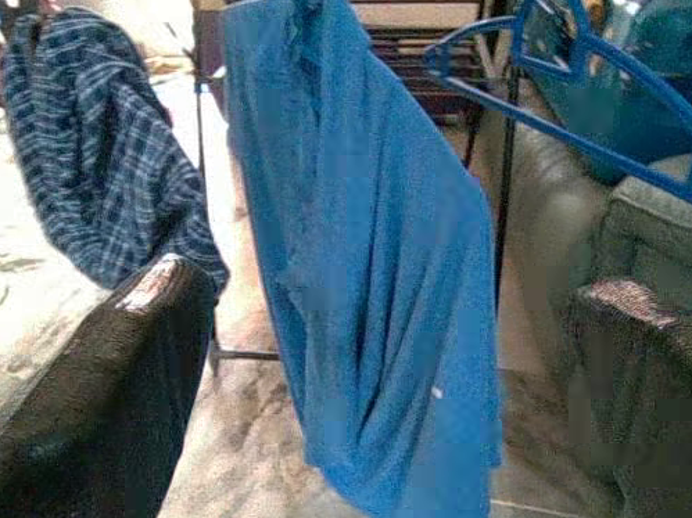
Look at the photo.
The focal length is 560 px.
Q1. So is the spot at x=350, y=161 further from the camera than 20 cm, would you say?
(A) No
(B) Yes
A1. (B)

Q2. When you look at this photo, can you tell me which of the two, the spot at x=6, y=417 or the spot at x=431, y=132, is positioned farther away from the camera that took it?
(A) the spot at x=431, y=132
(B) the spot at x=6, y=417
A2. (A)

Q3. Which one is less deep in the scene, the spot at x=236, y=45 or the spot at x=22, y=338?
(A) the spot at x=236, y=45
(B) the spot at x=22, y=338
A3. (A)

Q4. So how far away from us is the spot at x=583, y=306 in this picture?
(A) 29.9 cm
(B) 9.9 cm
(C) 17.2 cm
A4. (B)

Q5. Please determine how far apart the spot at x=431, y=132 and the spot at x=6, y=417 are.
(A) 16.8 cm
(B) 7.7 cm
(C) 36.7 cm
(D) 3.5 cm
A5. (C)

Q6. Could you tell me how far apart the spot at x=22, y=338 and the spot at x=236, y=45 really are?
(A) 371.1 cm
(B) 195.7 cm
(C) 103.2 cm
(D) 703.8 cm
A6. (C)

